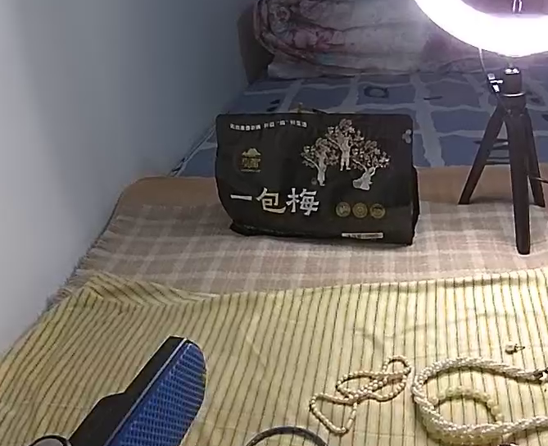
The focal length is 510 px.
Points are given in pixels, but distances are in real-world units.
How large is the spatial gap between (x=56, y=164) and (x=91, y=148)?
0.081 m

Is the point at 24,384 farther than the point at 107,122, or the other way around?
the point at 107,122

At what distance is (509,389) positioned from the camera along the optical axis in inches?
14.11

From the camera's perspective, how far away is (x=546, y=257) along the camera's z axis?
0.492 meters

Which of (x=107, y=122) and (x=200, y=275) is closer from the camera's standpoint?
(x=200, y=275)

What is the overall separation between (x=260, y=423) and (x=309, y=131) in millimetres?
320

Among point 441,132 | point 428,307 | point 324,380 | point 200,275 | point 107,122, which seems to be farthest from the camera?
point 441,132

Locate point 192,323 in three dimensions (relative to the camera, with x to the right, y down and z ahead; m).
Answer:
(-0.083, 0.098, 0.494)

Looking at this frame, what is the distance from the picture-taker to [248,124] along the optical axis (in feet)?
1.923

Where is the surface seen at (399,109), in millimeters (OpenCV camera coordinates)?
(253, -234, 997)

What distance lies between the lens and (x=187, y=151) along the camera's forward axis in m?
0.976

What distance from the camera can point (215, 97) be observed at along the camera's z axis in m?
1.112

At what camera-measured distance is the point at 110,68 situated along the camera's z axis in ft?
2.275

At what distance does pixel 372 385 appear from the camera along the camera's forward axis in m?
0.395

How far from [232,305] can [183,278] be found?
0.088 metres

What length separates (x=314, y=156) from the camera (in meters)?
0.564

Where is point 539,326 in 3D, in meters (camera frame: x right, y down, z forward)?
(0.236, 0.098, 0.407)

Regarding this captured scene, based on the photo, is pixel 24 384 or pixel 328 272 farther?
pixel 328 272

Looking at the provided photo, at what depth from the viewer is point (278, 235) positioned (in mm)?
615

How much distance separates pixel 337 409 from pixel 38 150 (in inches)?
17.14

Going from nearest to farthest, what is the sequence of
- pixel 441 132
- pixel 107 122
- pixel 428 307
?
pixel 428 307, pixel 107 122, pixel 441 132

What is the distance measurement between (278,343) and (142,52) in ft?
1.817

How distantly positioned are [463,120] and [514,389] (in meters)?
0.674
